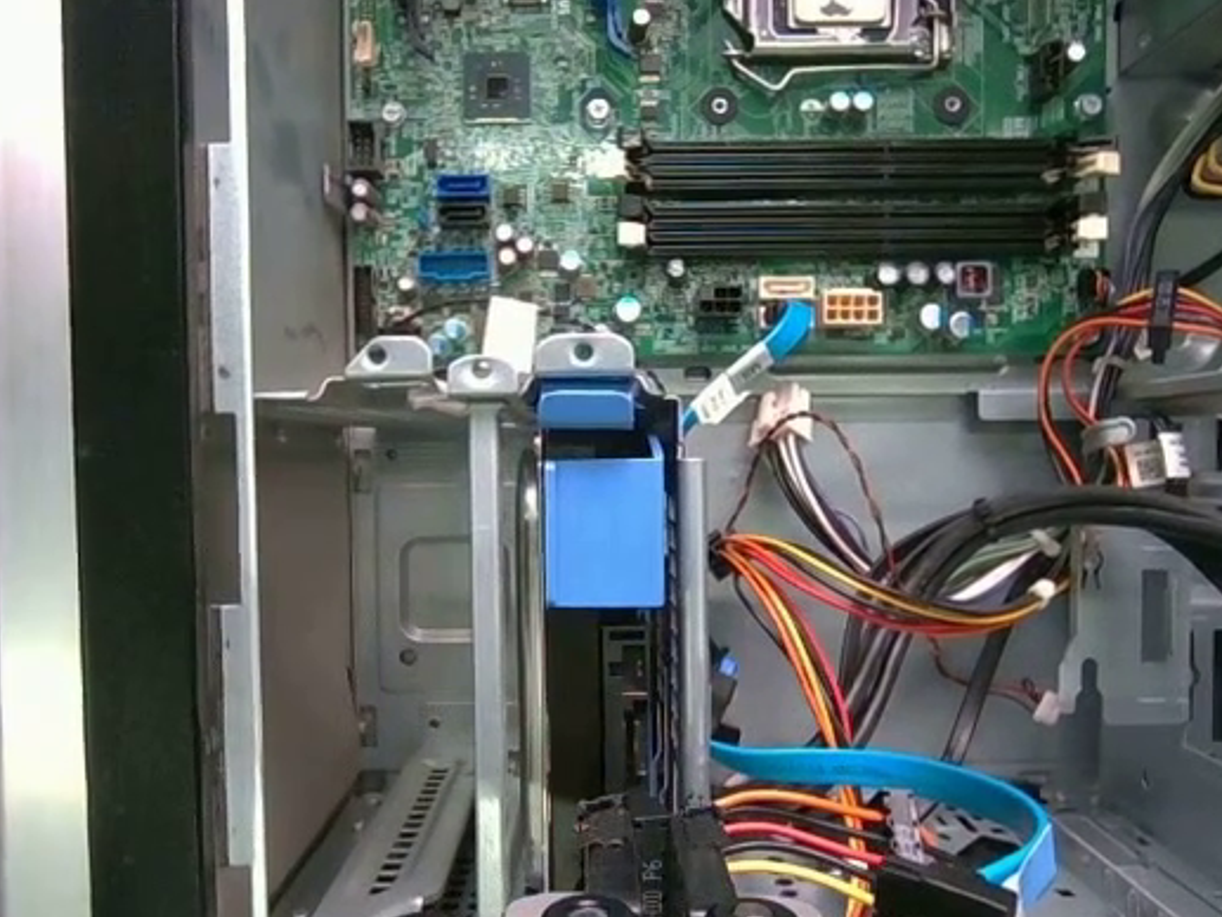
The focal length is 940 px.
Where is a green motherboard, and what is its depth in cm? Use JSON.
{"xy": [653, 124], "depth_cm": 30.4}
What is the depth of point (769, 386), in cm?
31.7
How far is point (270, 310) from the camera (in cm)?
24.2
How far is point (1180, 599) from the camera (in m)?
0.265
